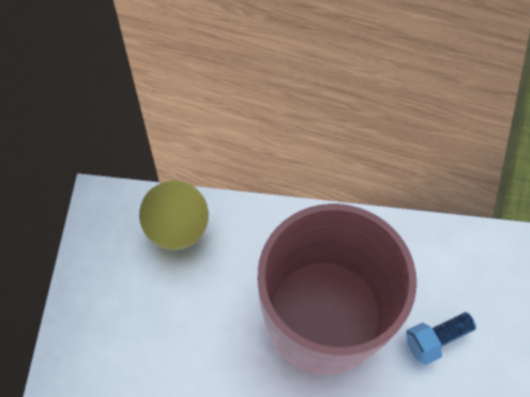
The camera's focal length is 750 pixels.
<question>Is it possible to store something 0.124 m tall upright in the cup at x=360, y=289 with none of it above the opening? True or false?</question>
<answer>false</answer>
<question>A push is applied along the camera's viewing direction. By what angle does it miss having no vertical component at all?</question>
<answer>approximately 65°</answer>
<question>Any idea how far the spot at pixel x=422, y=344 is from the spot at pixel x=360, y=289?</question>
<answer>approximately 0.047 m</answer>
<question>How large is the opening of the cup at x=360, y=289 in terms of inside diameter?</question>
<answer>approximately 0.069 m</answer>
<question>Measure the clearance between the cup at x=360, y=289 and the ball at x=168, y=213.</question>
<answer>approximately 0.046 m</answer>
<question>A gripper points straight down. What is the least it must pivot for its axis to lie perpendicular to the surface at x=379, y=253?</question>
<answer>approximately 86°</answer>
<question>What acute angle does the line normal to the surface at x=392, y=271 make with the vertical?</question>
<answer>approximately 86°</answer>
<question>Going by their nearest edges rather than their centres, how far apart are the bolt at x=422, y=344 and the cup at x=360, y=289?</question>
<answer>approximately 0.012 m</answer>
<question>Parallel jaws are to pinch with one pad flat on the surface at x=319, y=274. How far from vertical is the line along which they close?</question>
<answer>approximately 0°</answer>
